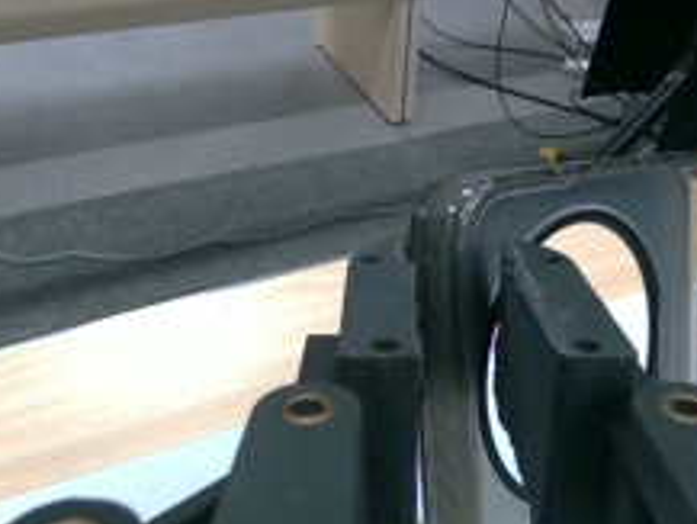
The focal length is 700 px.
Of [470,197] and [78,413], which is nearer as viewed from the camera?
[470,197]

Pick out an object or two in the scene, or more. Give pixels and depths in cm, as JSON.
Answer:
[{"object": "case", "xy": [688, 300], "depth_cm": 13.3}]

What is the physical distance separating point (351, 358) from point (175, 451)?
0.672 feet

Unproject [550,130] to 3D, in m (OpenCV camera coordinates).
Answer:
(0.526, -0.341, 1.765)

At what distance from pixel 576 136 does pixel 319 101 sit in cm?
68.5

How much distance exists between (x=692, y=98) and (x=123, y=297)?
1191 mm

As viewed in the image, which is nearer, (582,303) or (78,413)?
(582,303)

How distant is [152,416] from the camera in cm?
29.7

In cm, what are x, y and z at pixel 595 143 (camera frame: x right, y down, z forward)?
(62.7, -30.1, 171.6)

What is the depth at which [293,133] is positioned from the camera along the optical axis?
175.3 centimetres

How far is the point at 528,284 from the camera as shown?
0.090 m

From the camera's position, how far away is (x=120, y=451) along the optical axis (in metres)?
0.283

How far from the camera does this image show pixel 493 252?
0.347ft

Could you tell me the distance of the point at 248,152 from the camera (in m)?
1.680

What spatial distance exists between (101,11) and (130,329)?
1225 millimetres

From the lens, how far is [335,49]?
2.002 m

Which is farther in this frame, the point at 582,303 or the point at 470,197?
the point at 470,197

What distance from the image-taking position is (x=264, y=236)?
1436mm
